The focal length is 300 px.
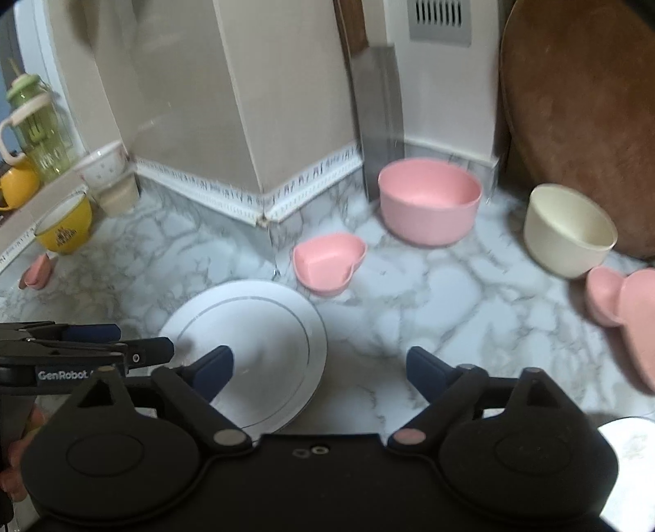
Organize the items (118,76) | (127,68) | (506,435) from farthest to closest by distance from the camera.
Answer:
(118,76) → (127,68) → (506,435)

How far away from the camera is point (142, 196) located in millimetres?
527

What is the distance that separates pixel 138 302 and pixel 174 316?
0.07 meters

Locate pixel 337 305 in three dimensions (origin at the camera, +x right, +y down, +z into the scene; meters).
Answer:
(0.014, 0.024, 0.272)

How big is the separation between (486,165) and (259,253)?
0.30m

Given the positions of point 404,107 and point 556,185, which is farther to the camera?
point 404,107

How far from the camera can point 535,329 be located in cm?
21.9

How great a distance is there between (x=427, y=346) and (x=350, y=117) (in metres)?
0.26

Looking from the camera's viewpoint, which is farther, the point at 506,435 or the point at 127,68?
the point at 127,68

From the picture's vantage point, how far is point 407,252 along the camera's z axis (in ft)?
1.01

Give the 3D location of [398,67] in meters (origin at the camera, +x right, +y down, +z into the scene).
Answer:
(0.098, -0.269, 0.313)

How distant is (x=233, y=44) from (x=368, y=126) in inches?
7.30

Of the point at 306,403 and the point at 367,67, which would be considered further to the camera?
the point at 367,67

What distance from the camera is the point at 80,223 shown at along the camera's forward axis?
0.41 m

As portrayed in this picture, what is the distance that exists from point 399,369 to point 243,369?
12.3 cm

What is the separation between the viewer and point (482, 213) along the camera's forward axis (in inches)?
13.47

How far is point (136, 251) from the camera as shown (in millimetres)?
388

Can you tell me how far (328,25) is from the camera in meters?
0.23

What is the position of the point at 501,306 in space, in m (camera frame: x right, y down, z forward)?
(0.164, 0.025, 0.243)

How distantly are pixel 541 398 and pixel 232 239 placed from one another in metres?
0.34

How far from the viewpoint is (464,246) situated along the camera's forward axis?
30.6 cm

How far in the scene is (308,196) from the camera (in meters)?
0.31

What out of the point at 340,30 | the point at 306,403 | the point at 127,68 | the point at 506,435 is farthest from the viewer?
the point at 127,68
